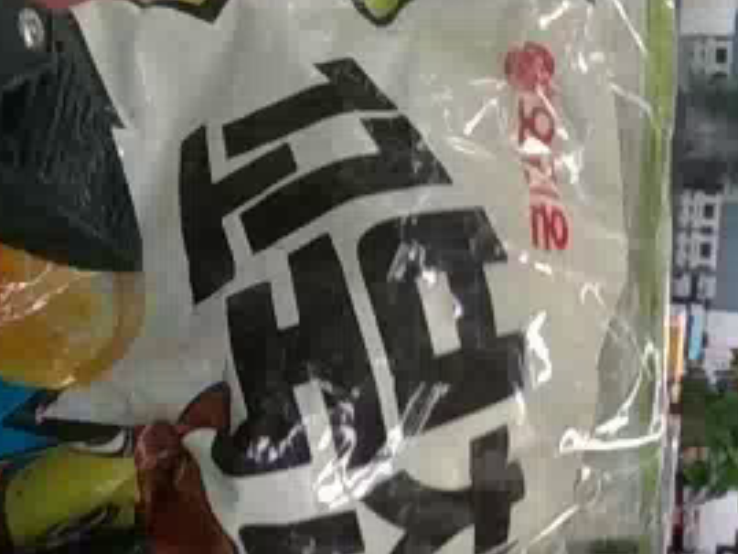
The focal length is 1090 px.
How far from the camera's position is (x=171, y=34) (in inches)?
7.13

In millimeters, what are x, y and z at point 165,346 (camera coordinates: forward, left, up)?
(173, 31, -11)

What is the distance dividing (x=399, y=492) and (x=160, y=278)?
5.0 centimetres

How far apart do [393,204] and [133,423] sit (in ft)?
0.175

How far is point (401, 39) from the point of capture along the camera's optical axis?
0.174 m

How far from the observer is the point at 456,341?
0.166 meters

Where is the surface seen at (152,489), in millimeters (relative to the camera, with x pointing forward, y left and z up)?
(171, 33, -33)

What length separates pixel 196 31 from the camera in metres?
0.181

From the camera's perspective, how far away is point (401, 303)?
0.543 ft

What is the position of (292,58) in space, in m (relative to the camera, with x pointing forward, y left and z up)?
(0.176, 0.011, 0.034)

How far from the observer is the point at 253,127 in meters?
0.174

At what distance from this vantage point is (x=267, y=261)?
17.0cm

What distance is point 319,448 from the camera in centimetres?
16.3

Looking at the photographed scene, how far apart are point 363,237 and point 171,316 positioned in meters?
0.033

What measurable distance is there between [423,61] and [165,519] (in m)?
0.081

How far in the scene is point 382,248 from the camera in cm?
16.6
